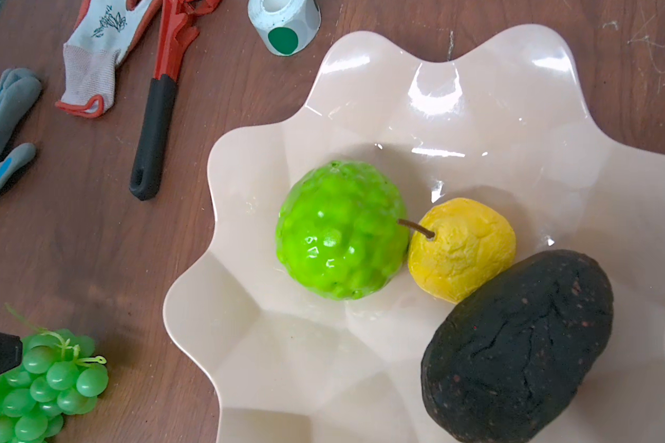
Q1. Project the centers of the yellow lemon and the bumpy lime-green ball onto the image's horizontal axis. Which end of the resulting interval, right or left, comes from the bumpy lime-green ball?
[A] left
[B] right
A1. [A]

Q2. If the bumpy lime-green ball rolls and bumps the yellow lemon, does the yellow lemon get pushed left or right as the camera sees it?
[A] right
[B] left
A2. [A]

